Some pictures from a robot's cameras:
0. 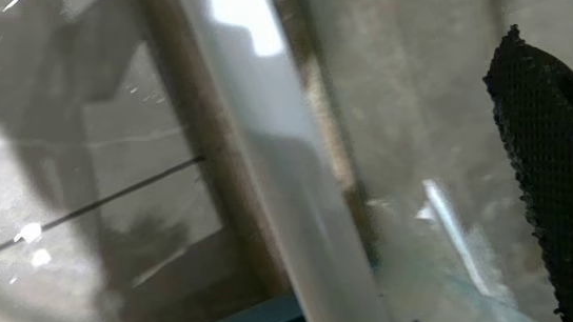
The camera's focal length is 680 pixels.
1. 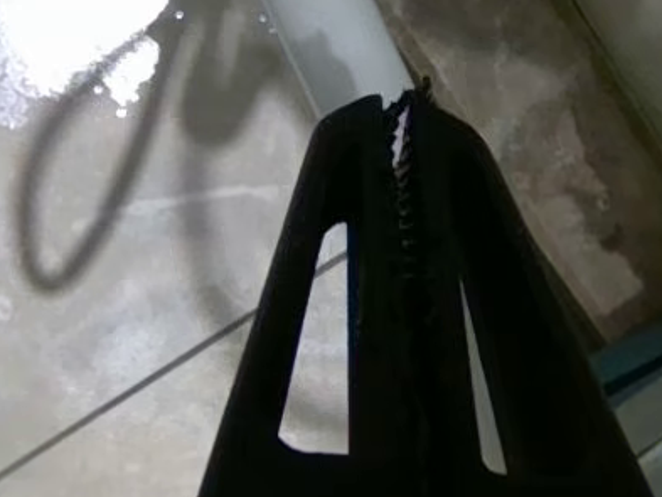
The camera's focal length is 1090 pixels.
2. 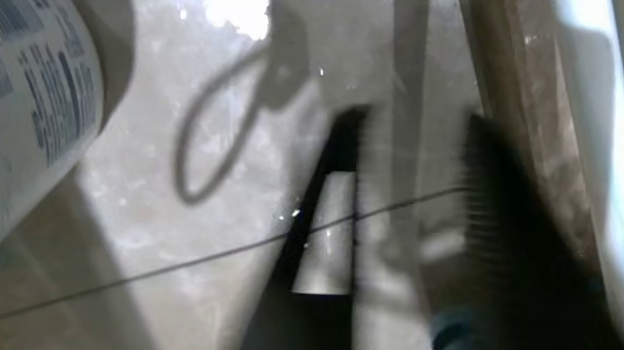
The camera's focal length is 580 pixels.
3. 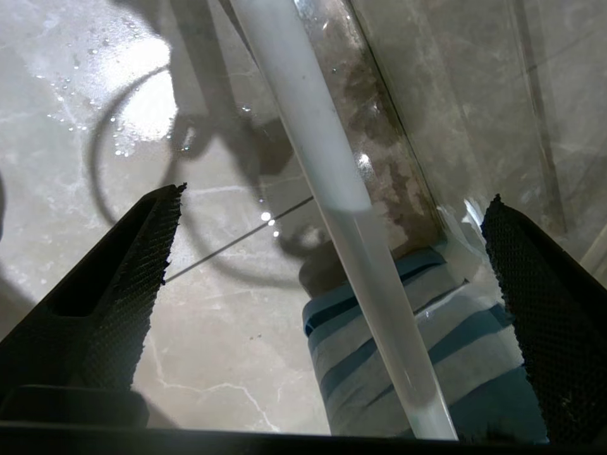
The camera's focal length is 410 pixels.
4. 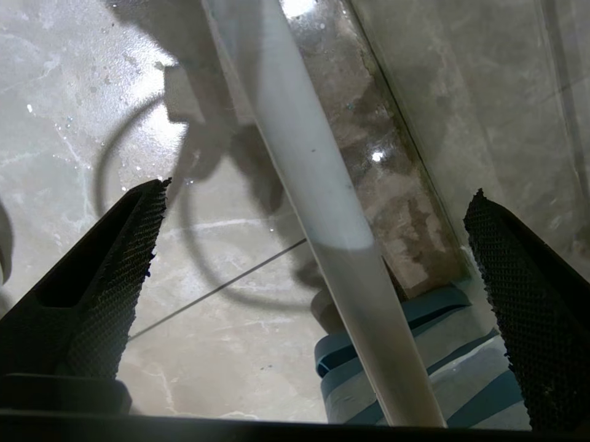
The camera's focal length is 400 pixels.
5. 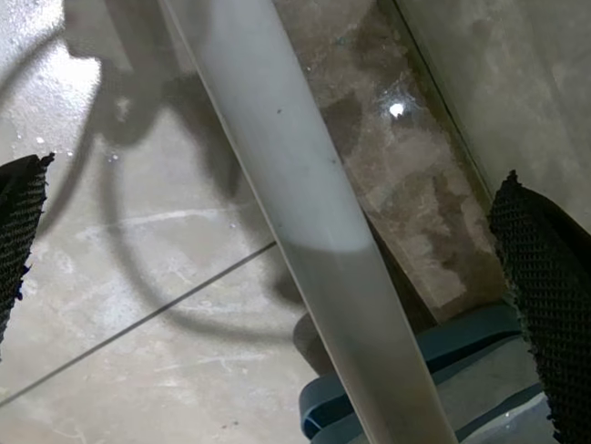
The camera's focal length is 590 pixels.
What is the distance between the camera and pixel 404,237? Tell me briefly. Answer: The camera is 219 millimeters from pixel 404,237.
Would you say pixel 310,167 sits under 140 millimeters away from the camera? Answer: Yes
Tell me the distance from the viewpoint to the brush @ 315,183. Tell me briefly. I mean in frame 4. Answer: Approximately 94 millimeters.
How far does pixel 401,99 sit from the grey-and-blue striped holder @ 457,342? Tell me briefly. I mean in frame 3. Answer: The distance is about 122 millimeters.
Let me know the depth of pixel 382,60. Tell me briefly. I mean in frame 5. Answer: 193 millimeters or so.
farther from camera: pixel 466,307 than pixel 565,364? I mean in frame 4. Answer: Yes
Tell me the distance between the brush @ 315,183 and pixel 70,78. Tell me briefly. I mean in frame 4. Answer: It's about 169 millimeters.
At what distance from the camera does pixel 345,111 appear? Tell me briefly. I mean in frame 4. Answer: It's about 187 millimeters away.
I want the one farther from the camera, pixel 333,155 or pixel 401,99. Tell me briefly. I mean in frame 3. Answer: I'd go with pixel 401,99.
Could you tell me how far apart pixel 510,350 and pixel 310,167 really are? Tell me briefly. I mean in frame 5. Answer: My estimate is 149 millimeters.
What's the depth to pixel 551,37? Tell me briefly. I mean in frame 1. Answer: Its depth is about 261 millimeters.
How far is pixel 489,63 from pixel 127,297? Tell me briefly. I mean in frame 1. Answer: 132 millimeters
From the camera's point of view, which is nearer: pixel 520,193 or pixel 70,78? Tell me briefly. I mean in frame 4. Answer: Should be pixel 70,78.
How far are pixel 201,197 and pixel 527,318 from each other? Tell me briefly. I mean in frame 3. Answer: Close to 206 millimeters.
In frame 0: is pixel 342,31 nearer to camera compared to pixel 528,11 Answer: Yes
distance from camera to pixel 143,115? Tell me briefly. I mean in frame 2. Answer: 300 millimeters, roughly.
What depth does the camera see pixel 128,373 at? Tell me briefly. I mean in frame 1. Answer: Approximately 336 millimeters.
